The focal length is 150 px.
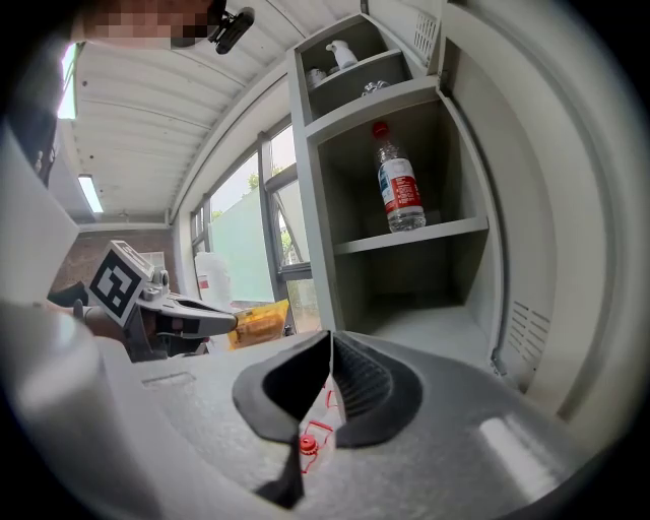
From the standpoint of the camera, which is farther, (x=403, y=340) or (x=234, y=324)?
(x=403, y=340)

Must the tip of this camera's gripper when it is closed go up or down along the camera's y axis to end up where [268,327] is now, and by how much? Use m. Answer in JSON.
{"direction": "down", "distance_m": 0.062}

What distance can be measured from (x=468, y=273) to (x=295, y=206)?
131.1cm

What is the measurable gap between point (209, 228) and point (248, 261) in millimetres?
1342

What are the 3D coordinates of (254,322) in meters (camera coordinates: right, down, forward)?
(-0.111, 0.103, 0.207)

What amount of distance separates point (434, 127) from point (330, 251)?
0.371 metres

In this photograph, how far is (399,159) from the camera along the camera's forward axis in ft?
0.746

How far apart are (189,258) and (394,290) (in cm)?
382.2

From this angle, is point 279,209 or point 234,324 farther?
point 279,209

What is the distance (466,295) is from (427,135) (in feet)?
1.326

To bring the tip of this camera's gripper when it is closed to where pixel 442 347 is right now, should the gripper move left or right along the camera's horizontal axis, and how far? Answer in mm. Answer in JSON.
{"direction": "right", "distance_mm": 211}

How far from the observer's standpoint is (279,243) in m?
1.416

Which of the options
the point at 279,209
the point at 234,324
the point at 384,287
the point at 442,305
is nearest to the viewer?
the point at 234,324

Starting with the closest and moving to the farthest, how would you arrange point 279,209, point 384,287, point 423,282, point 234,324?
point 234,324 → point 423,282 → point 384,287 → point 279,209

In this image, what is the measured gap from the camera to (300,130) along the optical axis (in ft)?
0.852

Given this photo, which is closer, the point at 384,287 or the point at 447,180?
the point at 447,180

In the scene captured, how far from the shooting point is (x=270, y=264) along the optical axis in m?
1.345

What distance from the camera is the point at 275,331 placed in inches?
8.86

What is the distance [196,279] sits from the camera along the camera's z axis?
2.697 m

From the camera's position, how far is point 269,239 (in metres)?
1.346

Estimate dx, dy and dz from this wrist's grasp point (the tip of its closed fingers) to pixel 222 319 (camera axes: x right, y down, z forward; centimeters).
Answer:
(-13.2, 3.3, 6.5)

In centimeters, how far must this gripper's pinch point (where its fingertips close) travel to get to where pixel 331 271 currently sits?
15.5

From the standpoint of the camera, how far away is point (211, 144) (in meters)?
1.410

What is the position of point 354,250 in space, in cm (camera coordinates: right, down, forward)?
(4.9, -0.7, 27.9)

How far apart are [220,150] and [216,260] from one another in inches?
58.88

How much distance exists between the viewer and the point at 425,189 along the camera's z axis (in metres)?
0.493

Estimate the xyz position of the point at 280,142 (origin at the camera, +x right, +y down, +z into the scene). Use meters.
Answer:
(-0.502, -1.187, 1.391)
